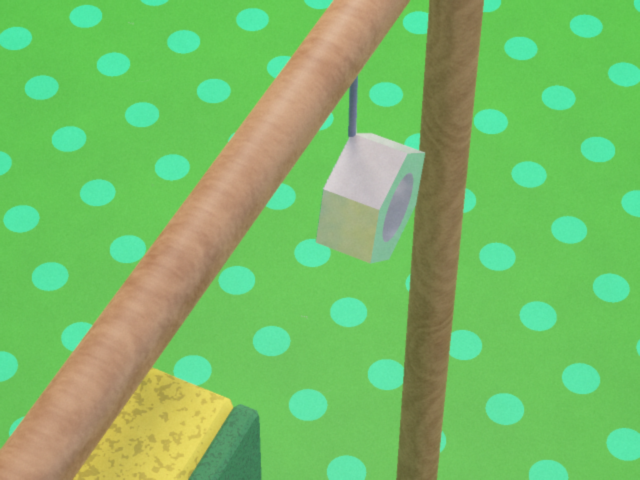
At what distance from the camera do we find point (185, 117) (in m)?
1.138

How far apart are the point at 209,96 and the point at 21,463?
74.9cm

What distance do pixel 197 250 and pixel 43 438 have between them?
6.1cm

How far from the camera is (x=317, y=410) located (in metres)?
1.007

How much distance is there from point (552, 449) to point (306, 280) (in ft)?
0.543

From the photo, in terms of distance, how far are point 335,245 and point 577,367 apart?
0.505 m

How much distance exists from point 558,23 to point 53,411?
814 millimetres

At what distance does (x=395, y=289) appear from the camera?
1058 mm

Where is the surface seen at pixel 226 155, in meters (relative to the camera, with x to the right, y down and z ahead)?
(-0.022, -0.020, 0.469)

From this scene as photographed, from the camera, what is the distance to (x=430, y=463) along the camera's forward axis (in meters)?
0.766

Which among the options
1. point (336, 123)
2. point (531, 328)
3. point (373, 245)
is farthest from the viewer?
point (336, 123)

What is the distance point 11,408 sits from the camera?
1.007 metres

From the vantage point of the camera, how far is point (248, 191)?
0.463 metres

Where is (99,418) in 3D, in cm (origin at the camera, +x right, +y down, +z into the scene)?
(-4.8, 3.9, 42.4)

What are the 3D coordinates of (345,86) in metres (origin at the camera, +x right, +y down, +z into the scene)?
(0.006, -0.038, 0.493)

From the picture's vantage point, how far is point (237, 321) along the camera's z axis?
41.08 inches

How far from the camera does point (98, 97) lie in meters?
1.148

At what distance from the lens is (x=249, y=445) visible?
0.455 m

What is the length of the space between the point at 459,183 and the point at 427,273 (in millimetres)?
46

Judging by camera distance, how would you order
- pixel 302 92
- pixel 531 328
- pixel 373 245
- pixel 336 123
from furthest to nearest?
1. pixel 336 123
2. pixel 531 328
3. pixel 373 245
4. pixel 302 92

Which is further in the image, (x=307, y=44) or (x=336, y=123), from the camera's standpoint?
(x=336, y=123)

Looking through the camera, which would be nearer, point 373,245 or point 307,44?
point 307,44
